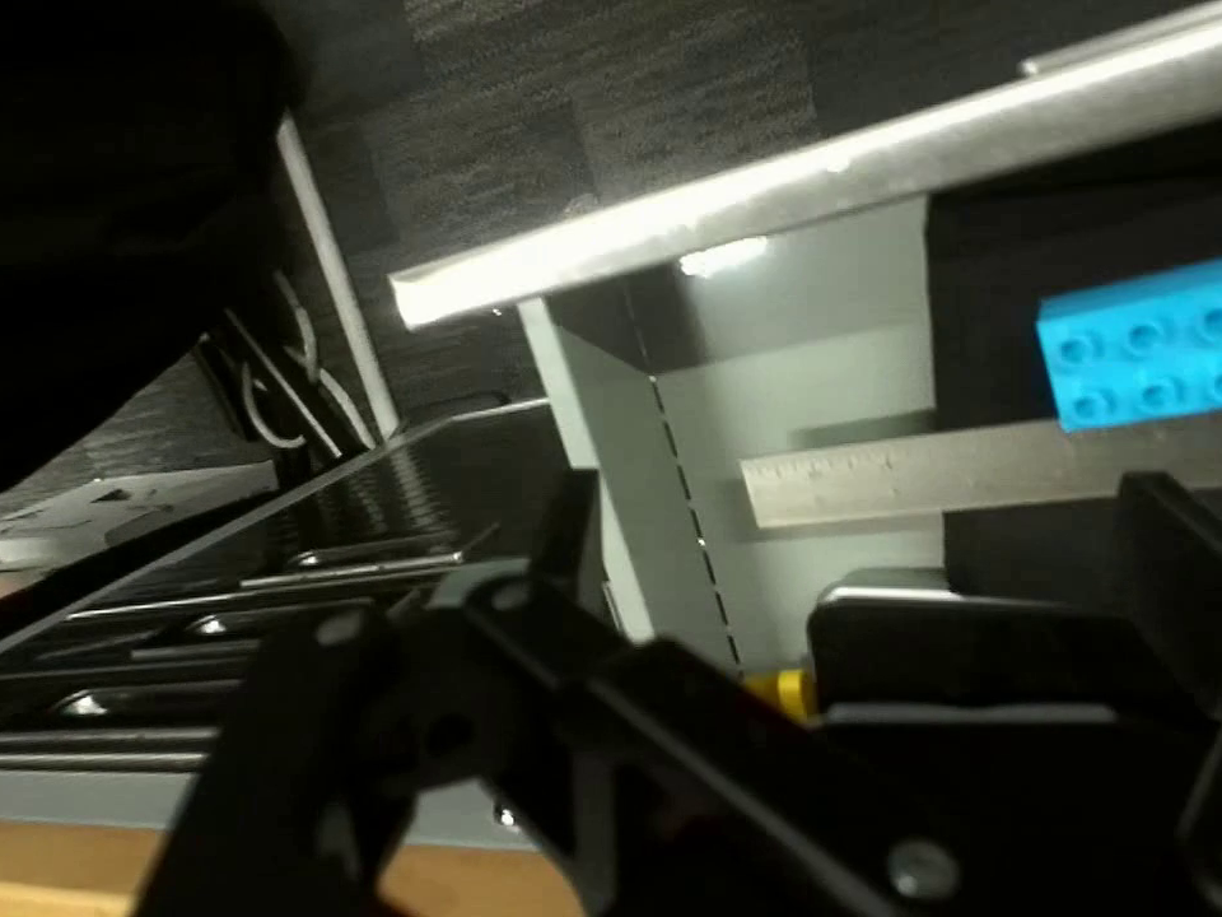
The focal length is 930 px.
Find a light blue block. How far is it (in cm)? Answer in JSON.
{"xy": [1197, 339], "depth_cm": 23.4}
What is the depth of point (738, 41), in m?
1.137
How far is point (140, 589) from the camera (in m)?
0.774
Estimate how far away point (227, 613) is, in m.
0.633
